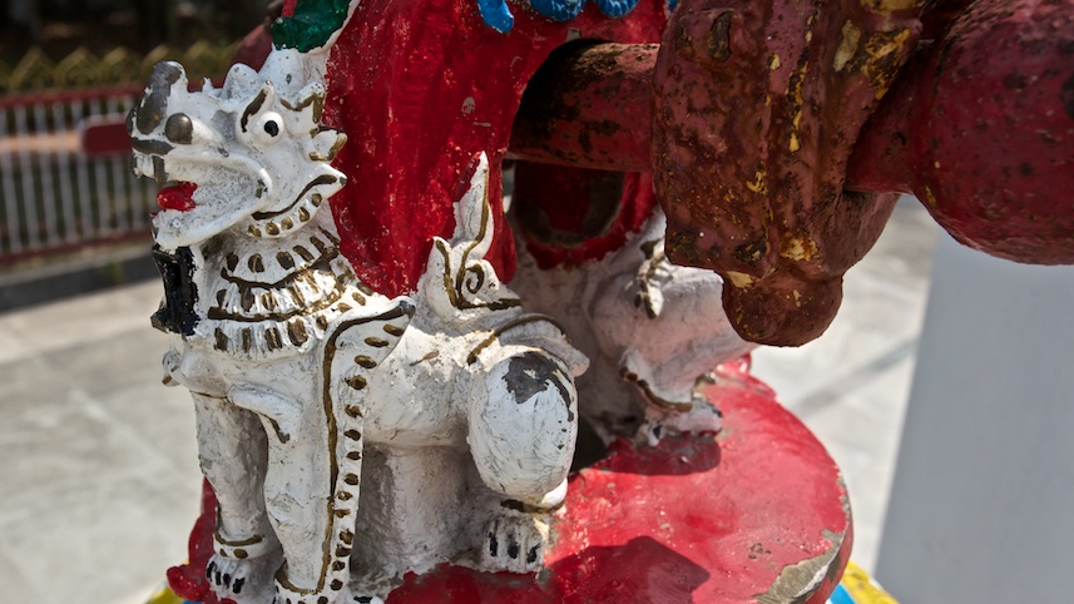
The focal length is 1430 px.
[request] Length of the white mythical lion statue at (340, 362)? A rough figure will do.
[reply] Measured along its longest side, the white mythical lion statue at (340, 362) is about 0.31 m.
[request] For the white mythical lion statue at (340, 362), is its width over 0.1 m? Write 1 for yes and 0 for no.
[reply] 1
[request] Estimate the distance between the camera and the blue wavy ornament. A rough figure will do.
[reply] In camera coordinates, the blue wavy ornament has a depth of 0.79 m.
